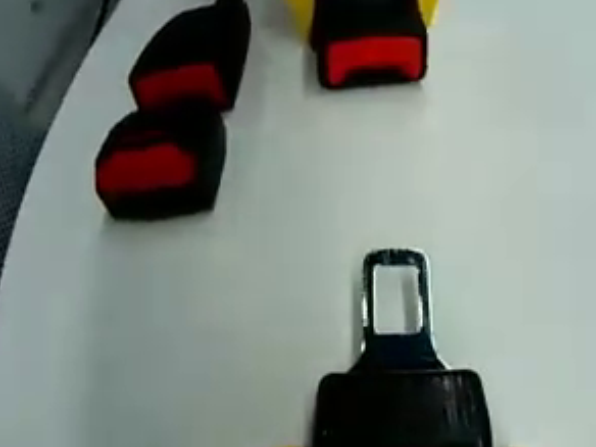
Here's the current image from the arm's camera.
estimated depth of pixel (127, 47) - 27 cm
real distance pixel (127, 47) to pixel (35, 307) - 18 cm
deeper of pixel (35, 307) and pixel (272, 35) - Pixel (272, 35)
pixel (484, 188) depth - 17 cm
